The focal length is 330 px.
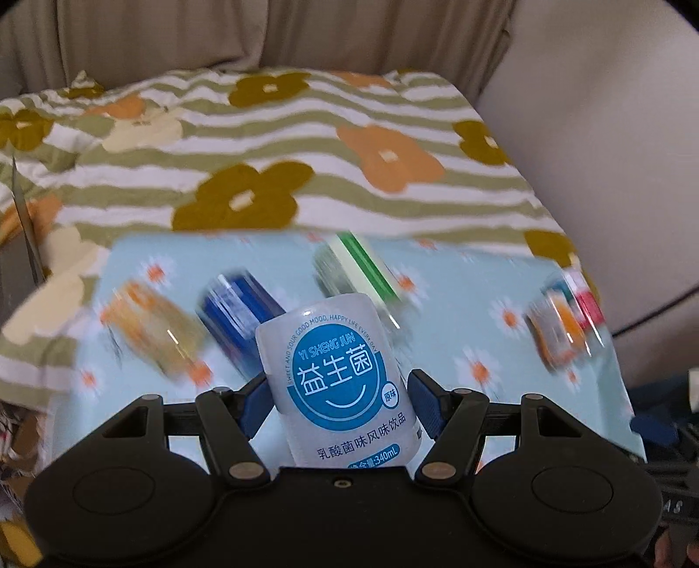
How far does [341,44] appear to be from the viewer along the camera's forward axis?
1.01 m

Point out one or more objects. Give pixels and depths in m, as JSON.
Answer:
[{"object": "round blue label", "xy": [339, 385], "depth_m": 0.118}]

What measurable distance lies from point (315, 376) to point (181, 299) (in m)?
0.25

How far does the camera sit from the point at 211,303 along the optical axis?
257 mm

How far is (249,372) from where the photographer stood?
257 mm

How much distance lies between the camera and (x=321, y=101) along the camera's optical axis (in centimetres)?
79.5

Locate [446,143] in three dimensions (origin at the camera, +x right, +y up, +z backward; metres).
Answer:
(0.311, 0.485, -0.863)

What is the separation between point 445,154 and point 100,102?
3.948ft

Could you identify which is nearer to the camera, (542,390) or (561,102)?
(542,390)

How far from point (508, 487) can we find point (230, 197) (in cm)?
69.6

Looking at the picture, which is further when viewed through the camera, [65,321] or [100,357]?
[65,321]

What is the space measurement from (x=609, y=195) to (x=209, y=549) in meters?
1.06

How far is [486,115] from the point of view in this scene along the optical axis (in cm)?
113.1

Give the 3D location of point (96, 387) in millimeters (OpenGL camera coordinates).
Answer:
(-245, -83, -248)

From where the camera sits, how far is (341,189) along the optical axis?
64.2 centimetres

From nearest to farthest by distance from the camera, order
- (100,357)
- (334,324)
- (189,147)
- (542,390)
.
(334,324) < (100,357) < (542,390) < (189,147)

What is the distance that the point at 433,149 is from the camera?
2.740 feet

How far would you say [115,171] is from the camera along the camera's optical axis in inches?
24.08
